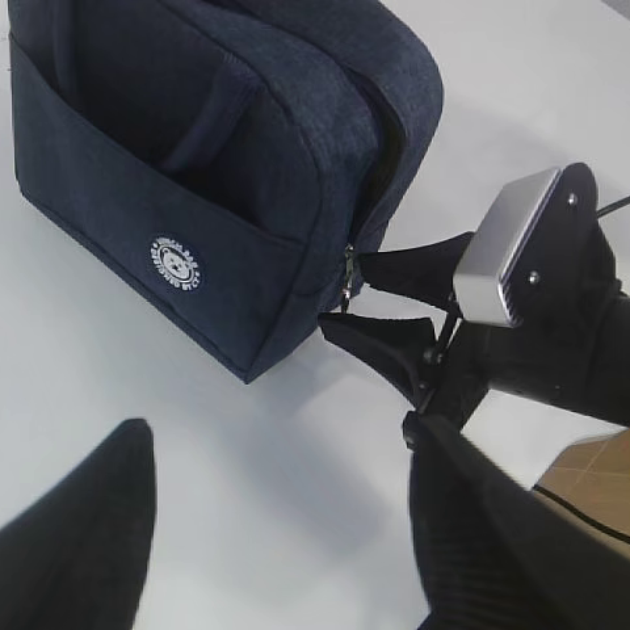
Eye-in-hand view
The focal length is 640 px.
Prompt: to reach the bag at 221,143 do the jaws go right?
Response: no

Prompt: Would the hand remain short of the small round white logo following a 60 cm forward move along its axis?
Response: no

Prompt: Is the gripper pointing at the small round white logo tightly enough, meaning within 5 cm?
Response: no

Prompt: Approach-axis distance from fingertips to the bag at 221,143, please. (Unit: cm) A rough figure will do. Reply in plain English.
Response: Approximately 19 cm.

